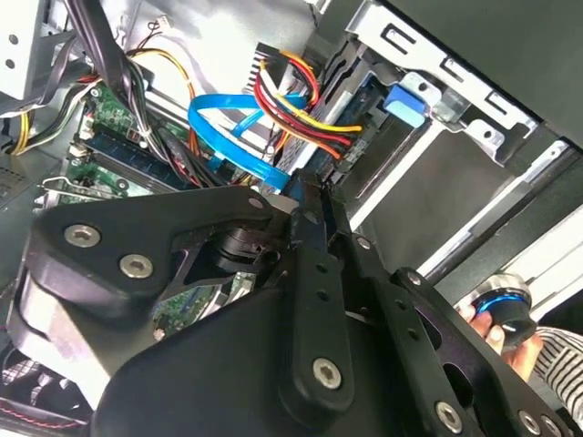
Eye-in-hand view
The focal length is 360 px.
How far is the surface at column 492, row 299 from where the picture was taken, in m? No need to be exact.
0.39

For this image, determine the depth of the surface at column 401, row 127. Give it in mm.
156

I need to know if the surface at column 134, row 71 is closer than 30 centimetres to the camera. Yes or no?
yes

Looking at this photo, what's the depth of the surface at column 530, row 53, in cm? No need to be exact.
12

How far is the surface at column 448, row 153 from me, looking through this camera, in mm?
239

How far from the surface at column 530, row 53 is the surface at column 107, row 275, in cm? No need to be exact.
14

